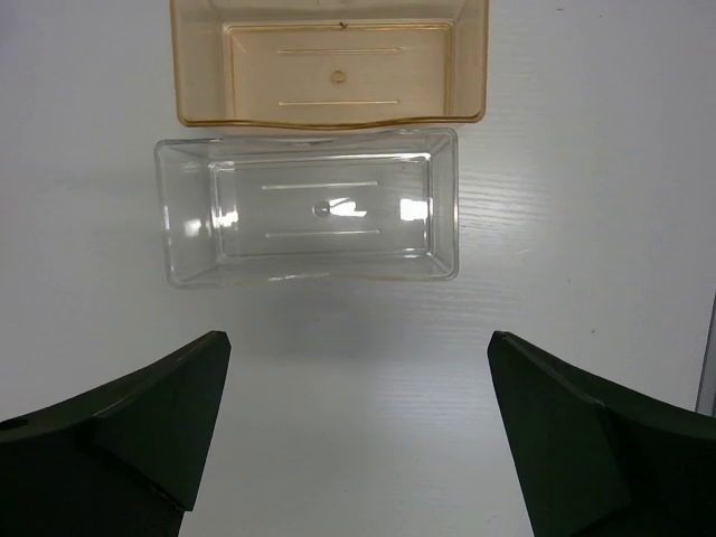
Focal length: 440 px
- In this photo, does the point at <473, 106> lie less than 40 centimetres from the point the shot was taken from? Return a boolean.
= true
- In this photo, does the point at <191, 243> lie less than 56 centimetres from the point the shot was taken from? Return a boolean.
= true
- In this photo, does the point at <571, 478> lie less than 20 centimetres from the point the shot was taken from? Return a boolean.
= true
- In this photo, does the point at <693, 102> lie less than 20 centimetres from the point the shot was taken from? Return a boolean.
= false
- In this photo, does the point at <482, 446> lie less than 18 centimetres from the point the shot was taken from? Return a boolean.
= false
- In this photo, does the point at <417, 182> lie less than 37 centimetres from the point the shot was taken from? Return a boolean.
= true
